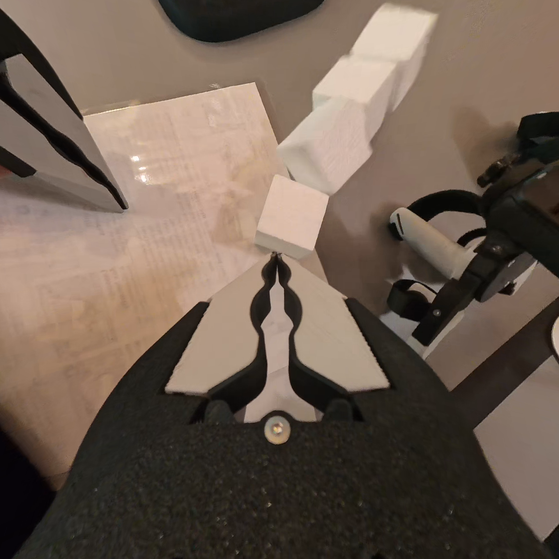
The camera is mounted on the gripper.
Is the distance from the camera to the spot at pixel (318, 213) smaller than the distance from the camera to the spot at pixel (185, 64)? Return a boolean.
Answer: True
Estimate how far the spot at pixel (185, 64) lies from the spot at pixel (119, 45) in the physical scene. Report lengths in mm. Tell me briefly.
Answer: Approximately 61 mm.
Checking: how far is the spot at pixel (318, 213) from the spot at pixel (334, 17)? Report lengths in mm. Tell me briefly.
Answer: Around 253 mm, point to point.
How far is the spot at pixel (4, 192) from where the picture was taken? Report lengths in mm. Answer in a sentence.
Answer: It's roughly 193 mm from the lens.
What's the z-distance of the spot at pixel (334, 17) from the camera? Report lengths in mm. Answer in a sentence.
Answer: It's 263 mm away.
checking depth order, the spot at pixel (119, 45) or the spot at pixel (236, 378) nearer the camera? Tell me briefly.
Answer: the spot at pixel (236, 378)
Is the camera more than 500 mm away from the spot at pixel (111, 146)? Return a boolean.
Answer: False
